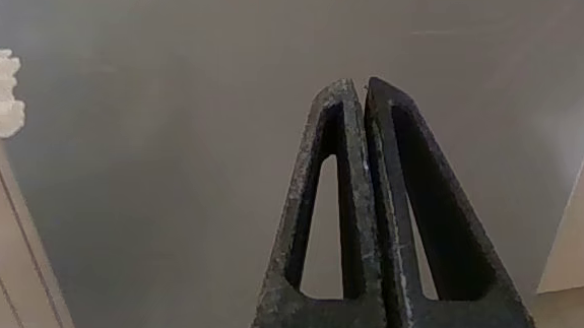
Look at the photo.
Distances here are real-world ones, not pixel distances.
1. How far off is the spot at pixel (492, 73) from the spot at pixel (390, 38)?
120 mm
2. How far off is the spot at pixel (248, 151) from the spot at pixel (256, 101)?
64 mm
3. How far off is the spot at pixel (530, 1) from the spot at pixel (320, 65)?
201 mm
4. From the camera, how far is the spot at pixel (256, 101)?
612 mm
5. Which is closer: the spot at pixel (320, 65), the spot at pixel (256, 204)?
the spot at pixel (320, 65)
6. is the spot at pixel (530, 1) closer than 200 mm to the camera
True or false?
false
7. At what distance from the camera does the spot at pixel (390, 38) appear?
587 mm
